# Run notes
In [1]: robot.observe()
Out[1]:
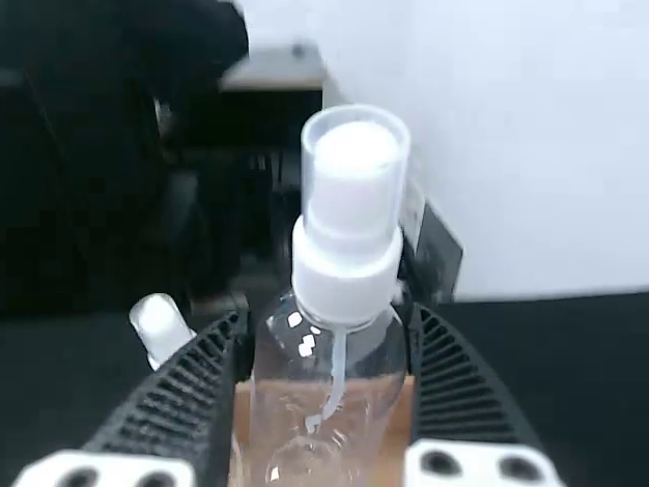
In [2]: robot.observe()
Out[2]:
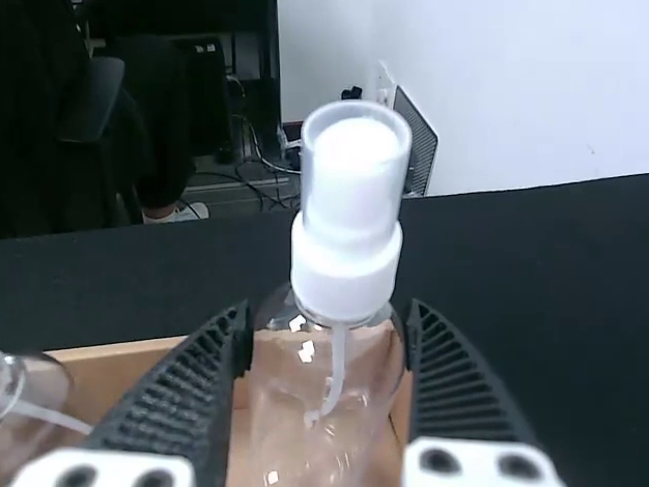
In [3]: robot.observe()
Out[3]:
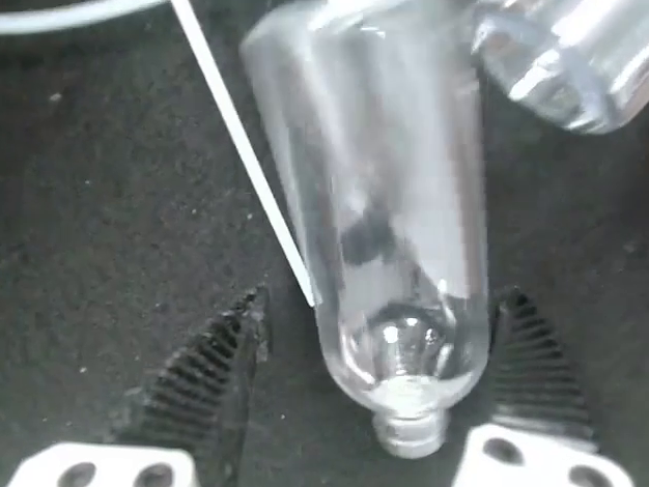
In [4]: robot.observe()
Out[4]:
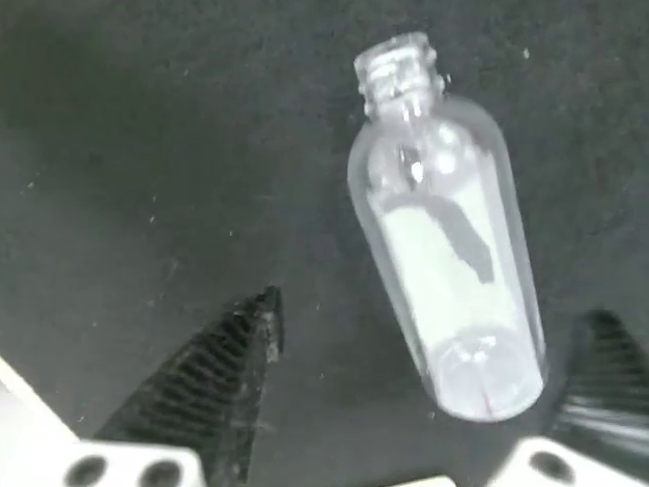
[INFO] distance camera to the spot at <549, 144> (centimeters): 15.3
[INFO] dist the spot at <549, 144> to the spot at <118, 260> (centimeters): 14.8
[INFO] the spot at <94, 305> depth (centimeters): 16.8
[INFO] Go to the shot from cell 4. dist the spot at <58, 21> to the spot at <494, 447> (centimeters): 24.7
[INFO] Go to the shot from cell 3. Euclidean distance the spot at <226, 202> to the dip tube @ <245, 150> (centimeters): 1.5
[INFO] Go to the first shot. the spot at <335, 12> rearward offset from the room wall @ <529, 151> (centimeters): 65.1
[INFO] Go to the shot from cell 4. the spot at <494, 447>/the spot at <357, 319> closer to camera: spot at <357, 319>
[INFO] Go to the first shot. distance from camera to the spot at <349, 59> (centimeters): 145.2
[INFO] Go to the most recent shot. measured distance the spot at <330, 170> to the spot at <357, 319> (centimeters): 6.4
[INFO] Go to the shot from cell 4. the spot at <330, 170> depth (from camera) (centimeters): 15.0
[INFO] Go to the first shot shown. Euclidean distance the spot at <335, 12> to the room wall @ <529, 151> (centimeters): 89.2
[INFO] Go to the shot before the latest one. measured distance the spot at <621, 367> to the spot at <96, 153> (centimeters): 17.6
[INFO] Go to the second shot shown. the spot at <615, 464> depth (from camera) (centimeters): 19.8
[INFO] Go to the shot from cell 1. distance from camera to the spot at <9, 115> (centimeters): 50.9
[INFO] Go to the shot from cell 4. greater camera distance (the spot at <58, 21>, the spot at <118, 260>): spot at <118, 260>
